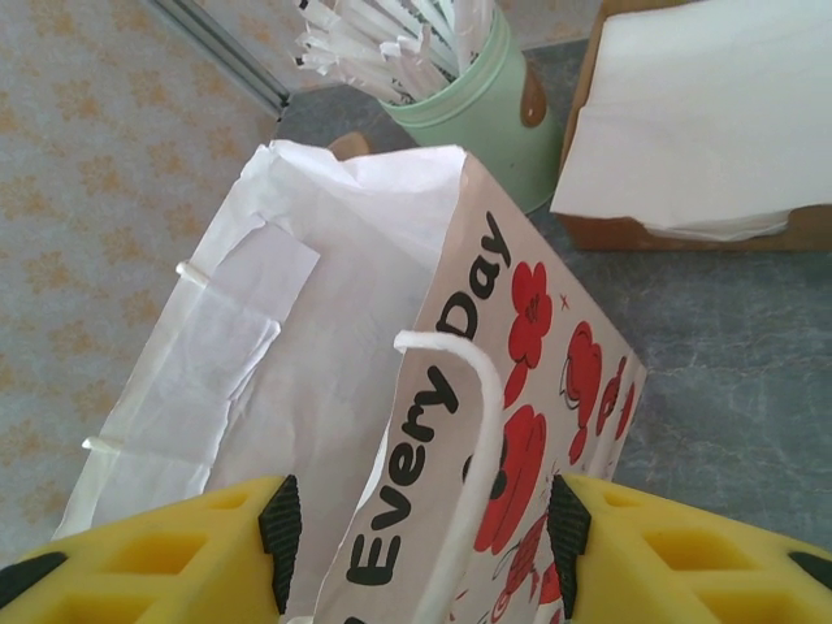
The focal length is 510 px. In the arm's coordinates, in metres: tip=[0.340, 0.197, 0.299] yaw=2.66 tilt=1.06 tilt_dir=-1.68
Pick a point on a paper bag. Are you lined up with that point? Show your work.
Paper bag: pixel (501, 293)
Spot straight below the gripper: (682, 553)
Offset right in the image ≈ -0.002 m
Offset up in the image ≈ 0.069 m
Image right, in the arm's axes = (cos(yaw), sin(yaw)) = (cos(2.66), sin(2.66)) = (-0.886, 0.463)
Image up, in the arm's axes = (-sin(yaw), cos(yaw)) = (-0.463, -0.886)
Move = offset right × image right + offset up × image up = -0.002 × (-0.886, 0.463) + 0.069 × (-0.463, -0.886) = (-0.030, -0.062) m
New position = tip + move = (0.340, 0.197) + (-0.030, -0.062) = (0.310, 0.135) m
Distance to move = √((-0.030)² + (-0.062)²) = 0.069 m
Lined up (within 0.02 m)? 0.069 ≥ 0.02, so no
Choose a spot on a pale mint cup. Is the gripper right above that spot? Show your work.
Pale mint cup: pixel (475, 113)
Spot straight below the gripper: (682, 553)
Offset right in the image ≈ -0.051 m
Offset up in the image ≈ 0.278 m
Image right, in the arm's axes = (cos(yaw), sin(yaw)) = (cos(2.66), sin(2.66)) = (-0.886, 0.463)
Image up, in the arm's axes = (-sin(yaw), cos(yaw)) = (-0.463, -0.886)
Move = offset right × image right + offset up × image up = -0.051 × (-0.886, 0.463) + 0.278 × (-0.463, -0.886) = (-0.084, -0.270) m
New position = tip + move = (0.340, 0.197) + (-0.084, -0.270) = (0.256, -0.073) m
Distance to move = √((-0.084)² + (-0.270)²) = 0.283 m
Lined up (within 0.02 m)? 0.283 ≥ 0.02, so no
